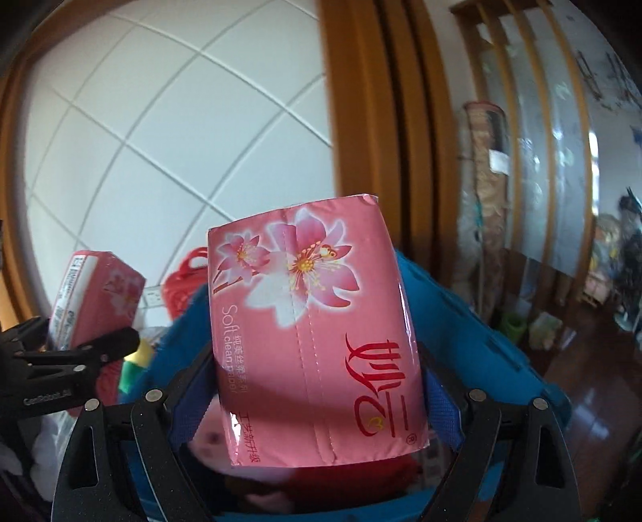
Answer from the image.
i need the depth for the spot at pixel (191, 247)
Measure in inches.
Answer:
About 30.4in.
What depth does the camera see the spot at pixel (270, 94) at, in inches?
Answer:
About 26.2in.
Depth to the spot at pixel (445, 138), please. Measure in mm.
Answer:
About 722mm.
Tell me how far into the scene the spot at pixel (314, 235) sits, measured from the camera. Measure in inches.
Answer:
About 4.4in.
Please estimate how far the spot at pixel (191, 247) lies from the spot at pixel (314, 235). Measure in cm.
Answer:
About 78.9cm.
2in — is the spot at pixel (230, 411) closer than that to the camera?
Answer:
Nope.
